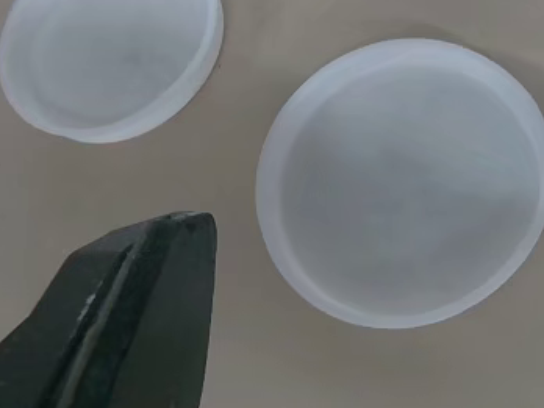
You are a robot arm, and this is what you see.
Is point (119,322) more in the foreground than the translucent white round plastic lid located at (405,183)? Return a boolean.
true

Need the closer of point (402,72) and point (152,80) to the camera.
point (402,72)

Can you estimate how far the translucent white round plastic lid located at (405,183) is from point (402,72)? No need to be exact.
1 inch

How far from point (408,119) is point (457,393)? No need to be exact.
2 inches

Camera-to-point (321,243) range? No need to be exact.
5 inches

